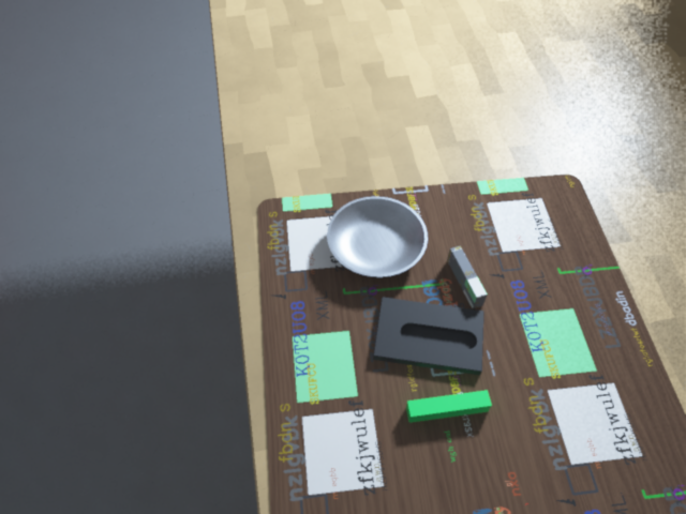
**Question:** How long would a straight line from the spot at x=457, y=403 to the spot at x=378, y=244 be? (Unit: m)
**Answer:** 0.20 meters

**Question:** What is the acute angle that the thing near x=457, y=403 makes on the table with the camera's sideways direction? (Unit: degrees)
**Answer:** 8 deg

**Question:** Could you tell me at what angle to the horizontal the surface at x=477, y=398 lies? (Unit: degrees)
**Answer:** 0 deg

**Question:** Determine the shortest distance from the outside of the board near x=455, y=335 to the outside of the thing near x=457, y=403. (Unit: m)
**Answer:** 0.02 meters

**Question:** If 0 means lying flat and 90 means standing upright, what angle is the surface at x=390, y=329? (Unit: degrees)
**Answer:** 0 deg

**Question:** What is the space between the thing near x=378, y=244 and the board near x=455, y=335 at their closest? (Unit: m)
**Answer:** 0.02 meters

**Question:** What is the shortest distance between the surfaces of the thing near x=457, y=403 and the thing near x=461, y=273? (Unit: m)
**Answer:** 0.10 meters

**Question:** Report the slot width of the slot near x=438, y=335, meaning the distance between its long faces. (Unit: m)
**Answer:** 0.02 meters

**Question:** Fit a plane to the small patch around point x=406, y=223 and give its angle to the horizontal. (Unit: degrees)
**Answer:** 39 deg

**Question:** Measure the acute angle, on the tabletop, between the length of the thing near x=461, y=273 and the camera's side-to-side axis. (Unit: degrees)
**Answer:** 71 deg

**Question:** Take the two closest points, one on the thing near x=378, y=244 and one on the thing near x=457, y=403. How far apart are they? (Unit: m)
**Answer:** 0.14 meters

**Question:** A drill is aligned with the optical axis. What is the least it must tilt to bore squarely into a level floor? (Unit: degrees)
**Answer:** 35 deg

